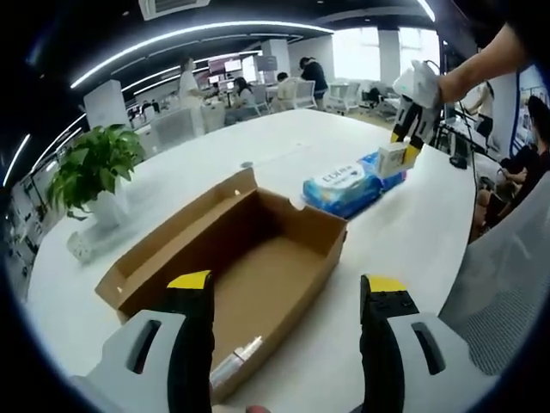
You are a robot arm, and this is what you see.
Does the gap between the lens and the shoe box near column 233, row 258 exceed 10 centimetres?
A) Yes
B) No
A)
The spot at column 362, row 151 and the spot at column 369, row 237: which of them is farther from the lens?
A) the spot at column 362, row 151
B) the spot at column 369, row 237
A)
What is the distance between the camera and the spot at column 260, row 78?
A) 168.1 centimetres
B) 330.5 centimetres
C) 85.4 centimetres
B)
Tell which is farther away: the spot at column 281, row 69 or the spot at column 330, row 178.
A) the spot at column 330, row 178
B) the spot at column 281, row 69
B)
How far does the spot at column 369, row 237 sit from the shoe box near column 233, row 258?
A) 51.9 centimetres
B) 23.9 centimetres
B)
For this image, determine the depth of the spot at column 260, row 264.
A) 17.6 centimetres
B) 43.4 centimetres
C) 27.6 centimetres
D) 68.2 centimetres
C)
